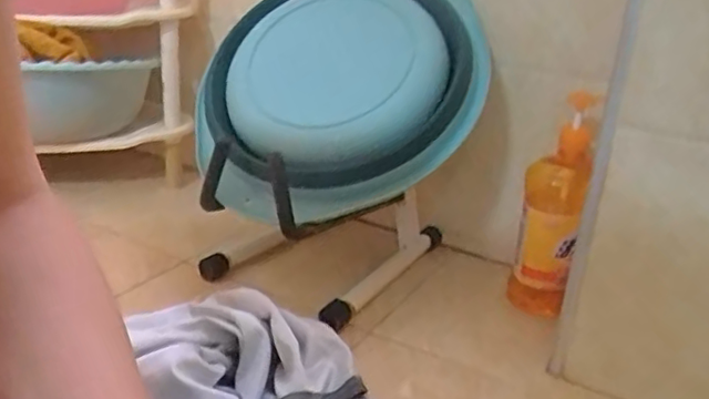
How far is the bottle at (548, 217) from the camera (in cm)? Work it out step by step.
Endpoints: (577, 89), (530, 314)
Physical size: about 28.3 cm
Apparent size = sqrt((577 - 530)^2 + (314 - 89)^2) = 230 px
Focal length: about 650 px
Depth = focal length * physical size / apparent size = 650 * 28.3 / 230 = 80.0 cm
